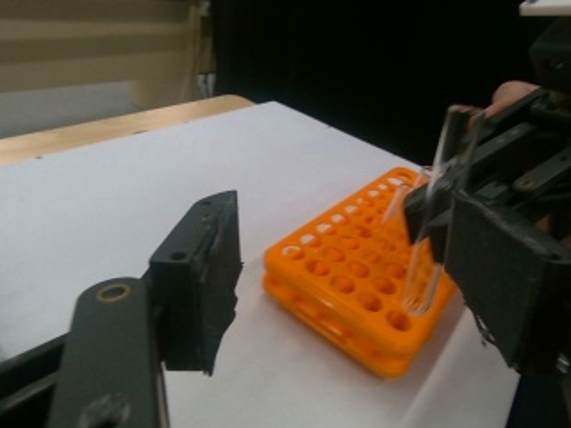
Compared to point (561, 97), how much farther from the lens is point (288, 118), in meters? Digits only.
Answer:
0.460
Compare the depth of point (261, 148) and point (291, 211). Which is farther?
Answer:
point (261, 148)
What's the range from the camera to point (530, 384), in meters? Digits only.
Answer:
0.277
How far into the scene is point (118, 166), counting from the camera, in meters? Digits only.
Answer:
0.446
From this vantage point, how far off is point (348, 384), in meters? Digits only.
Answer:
0.263
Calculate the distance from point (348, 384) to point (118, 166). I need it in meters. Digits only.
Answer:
0.341
